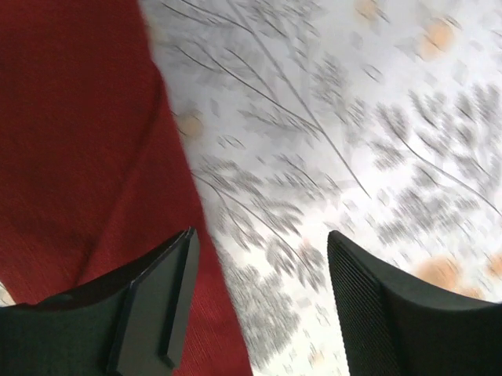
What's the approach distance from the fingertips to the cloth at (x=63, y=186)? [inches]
Around 0.6 in forward.

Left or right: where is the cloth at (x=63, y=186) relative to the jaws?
Left for the cloth at (x=63, y=186).

